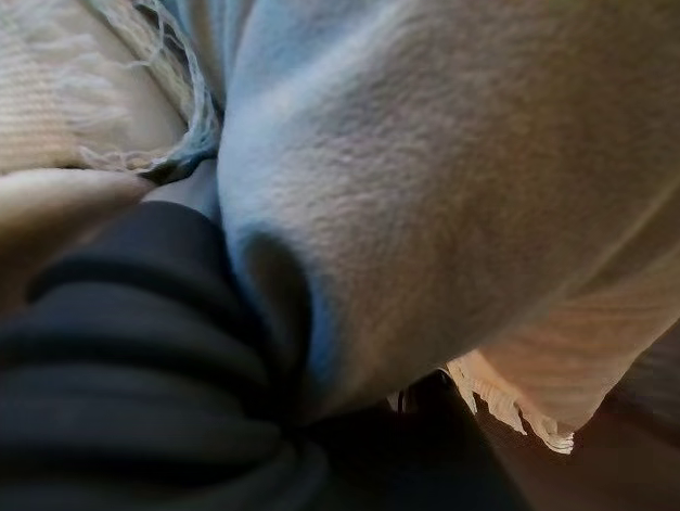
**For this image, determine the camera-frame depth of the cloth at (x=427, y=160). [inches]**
2.2 in

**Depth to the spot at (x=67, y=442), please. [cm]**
4.1 cm

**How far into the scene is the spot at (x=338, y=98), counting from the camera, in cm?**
5.4 cm

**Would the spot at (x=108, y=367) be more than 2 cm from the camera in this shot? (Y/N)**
Y

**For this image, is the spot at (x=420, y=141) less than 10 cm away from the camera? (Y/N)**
Y

